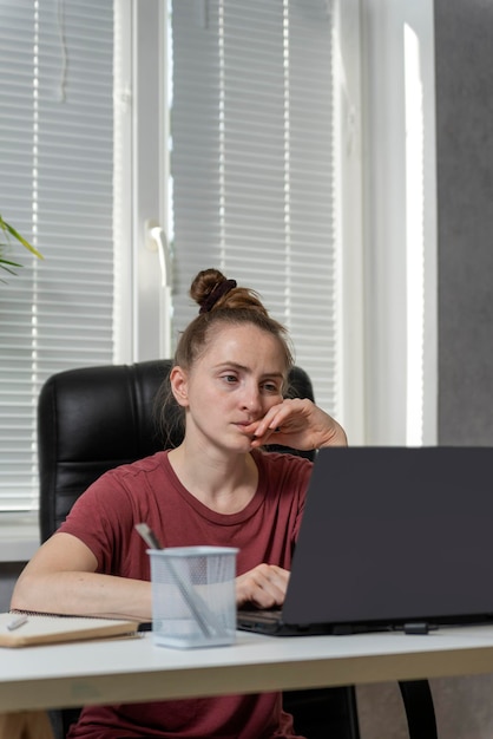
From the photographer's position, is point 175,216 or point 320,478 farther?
point 175,216

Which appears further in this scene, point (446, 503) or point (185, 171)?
point (185, 171)

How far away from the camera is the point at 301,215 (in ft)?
9.41

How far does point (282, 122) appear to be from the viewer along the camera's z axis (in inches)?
112

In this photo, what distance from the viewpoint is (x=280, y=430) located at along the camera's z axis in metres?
1.78

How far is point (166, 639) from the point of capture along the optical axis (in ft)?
3.33

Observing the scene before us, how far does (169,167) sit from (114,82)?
0.83 feet

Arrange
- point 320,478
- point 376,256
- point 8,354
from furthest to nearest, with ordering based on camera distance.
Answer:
1. point 376,256
2. point 8,354
3. point 320,478

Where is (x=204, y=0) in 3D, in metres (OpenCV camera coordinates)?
(-0.11, -0.98, 2.75)

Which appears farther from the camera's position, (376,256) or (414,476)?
(376,256)

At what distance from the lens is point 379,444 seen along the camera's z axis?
276cm

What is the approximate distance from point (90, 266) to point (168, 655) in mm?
1728

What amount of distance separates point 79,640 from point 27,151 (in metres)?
1.72

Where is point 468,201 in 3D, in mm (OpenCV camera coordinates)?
(602, -455, 2805)

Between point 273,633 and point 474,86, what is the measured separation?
2110mm

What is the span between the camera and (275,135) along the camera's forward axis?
9.30ft

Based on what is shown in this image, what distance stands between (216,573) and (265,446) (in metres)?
0.93

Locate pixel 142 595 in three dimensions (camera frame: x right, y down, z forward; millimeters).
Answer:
(-125, 270, 1238)

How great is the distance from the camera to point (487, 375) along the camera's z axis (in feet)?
9.22

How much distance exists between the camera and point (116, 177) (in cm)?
263

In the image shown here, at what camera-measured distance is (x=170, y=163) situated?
2.67 meters

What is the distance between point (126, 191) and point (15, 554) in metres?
0.94

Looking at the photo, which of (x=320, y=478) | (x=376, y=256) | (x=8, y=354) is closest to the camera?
(x=320, y=478)
